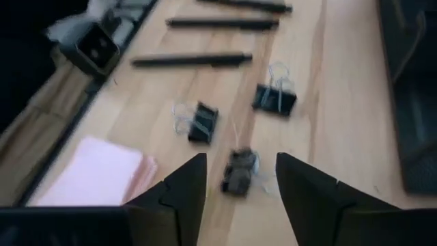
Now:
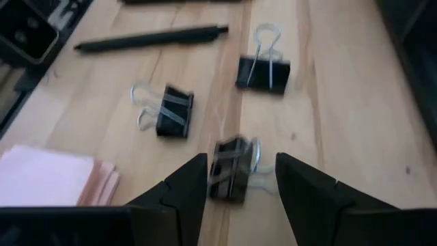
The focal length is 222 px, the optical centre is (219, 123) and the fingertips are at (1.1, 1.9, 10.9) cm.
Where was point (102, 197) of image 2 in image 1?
[145, 182]
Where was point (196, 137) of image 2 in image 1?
[217, 144]
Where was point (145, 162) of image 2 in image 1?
[177, 159]
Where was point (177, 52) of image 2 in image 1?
[210, 73]
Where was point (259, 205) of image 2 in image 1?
[258, 202]
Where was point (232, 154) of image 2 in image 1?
[241, 160]
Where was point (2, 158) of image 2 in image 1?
[79, 145]
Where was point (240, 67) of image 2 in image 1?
[256, 93]
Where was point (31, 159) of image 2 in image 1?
[98, 148]
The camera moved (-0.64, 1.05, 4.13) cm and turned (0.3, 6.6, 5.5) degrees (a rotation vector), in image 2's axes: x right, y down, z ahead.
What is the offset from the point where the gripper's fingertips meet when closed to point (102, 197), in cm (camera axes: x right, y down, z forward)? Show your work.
Match in image 1: (145, 182)
Lens distortion: small
Corrected for the turn = (145, 182) rotated by (-0.3, -6.6, -5.5) degrees = (122, 194)
Shift in x = 122 - 102 = 20 px
Pixels from centre = 122 - 219 = -97 px
Depth = (focal length * move right - pixels from centre * move ahead) / shift = (222 * (-0.64) - (-97) * 4.13) / 20 = (-142.08 - (-400.61)) / 20 = 258.53 / 20 = 12.9 cm
Right of the camera = (x - centre x) * depth / focal length = (102 - 219) * 12.9 / 222 = -6.8 cm
Down from the camera = (y - centre y) * depth / focal length = (197 - 123) * 12.9 / 222 = 4.3 cm
Offset = (right, down, depth) - fingertips = (-6.8, 4.3, 12.9) - (1.1, 1.9, 10.9) = (-7.9, 2.4, 2.0) cm
Would closing now pinch that exact spot? no
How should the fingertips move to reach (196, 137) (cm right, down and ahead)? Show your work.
Match in image 1: (217, 144)
Lens distortion: small
Corrected for the turn = (217, 144) rotated by (-0.3, -6.6, -5.5) degrees = (193, 147)
Shift in y = 147 - 137 = 10 px
Pixels from centre = 147 - 123 = 24 px
Depth = (focal length * move down - pixels from centre * move ahead) / shift = (222 * 1.05 - 24 * 4.13) / 10 = (233.1 - 99.12) / 10 = 133.98 / 10 = 13.4 cm
Right of the camera = (x - centre x) * depth / focal length = (196 - 219) * 13.4 / 222 = -1.4 cm
Down from the camera = (y - centre y) * depth / focal length = (137 - 123) * 13.4 / 222 = 0.8 cm
Offset = (right, down, depth) - fingertips = (-1.4, 0.8, 13.4) - (1.1, 1.9, 10.9) = (-2.5, -1.1, 2.5) cm
Would closing now pinch that exact spot? no
